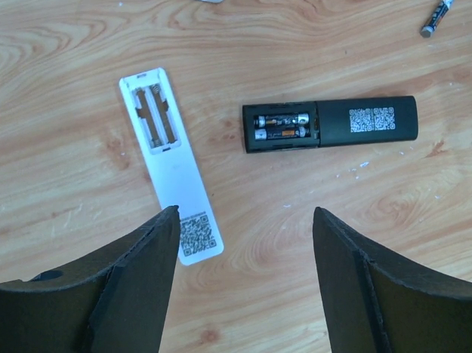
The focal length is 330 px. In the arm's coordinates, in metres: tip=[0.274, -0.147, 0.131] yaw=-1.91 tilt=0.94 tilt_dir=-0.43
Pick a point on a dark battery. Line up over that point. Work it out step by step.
Dark battery: at (291, 132)
Going straight down, the gripper lands at: (227, 201)
Gap right in the picture ~ 0.051 m
Gap up in the picture ~ 0.058 m
Picture right, in the arm's axes = (cos(yaw), sin(yaw)) = (cos(-1.91), sin(-1.91)) = (-0.333, -0.943)
Picture up, in the arm's axes = (-sin(yaw), cos(yaw)) = (0.943, -0.333)
Move = gap right * picture right + gap up * picture up = 0.051 * (-0.333, -0.943) + 0.058 * (0.943, -0.333) = (0.038, -0.067) m
Goal = tip + move = (0.274, -0.147) + (0.038, -0.067) = (0.312, -0.214) m
Length of the move = sqrt(0.038**2 + (-0.067)**2) = 0.077 m
Lined up already (within 0.02 m)? 0.077 >= 0.02, so no
